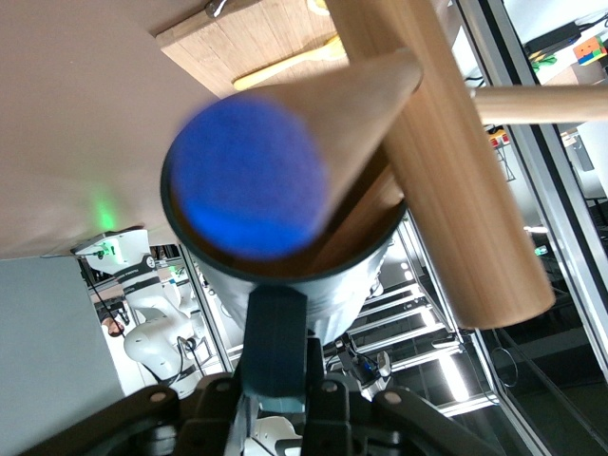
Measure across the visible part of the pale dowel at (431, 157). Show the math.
Physical size ≈ 2.2 cm
Edge pixels: (395, 173), (485, 135)
Size in the image = √((485 − 395)² + (173 − 135)²) = 98 px
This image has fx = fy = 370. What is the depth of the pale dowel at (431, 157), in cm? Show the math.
Depth = focal length × physical size ÷ size in the image = 370 × 2.2 ÷ 98 = 8.3 cm
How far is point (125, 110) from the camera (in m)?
0.480
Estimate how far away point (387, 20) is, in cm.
8.7
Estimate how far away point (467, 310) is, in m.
0.087
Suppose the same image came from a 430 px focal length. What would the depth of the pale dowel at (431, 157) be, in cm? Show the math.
Depth = focal length × physical size ÷ size in the image = 430 × 2.2 ÷ 98 = 9.7 cm
